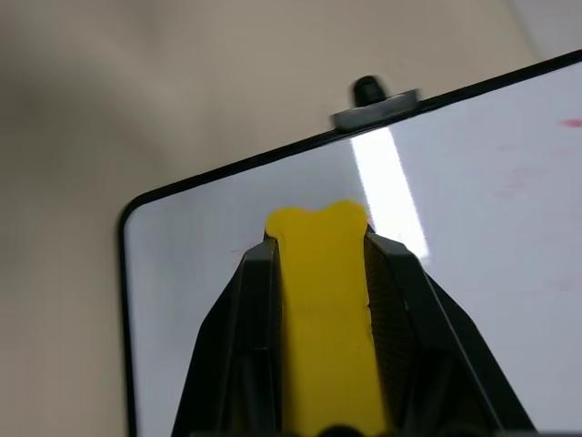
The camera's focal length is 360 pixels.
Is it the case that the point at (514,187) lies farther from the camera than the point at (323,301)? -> Yep
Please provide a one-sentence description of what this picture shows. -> A black gripper holds a yellow object above a white, black-edged board that has a dark clip-like piece on its edge and faint reddish marks on its surface.
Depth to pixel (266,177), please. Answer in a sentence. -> In camera coordinates, pixel (266,177) has a depth of 13.3 cm.
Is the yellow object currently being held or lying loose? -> Held between the gripper's fingers
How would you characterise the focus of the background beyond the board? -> Soft and blurry
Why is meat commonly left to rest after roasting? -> Resting helps the meat retain its juices when it is carved.
